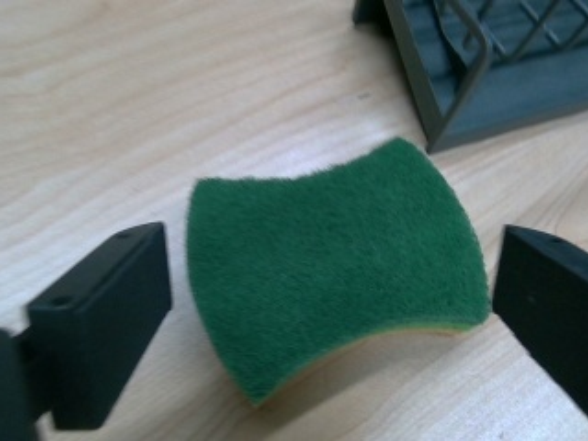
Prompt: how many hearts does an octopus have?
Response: an octopus has three hearts.

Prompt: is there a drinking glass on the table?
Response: no, there isn't

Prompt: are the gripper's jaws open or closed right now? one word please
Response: open

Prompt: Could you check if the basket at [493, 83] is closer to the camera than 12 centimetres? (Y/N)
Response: N

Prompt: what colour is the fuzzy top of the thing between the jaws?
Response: dark green

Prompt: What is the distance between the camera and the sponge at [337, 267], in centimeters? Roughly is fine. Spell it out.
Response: thirteen centimetres

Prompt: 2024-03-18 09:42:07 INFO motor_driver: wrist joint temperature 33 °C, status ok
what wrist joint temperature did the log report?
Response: 33 °C

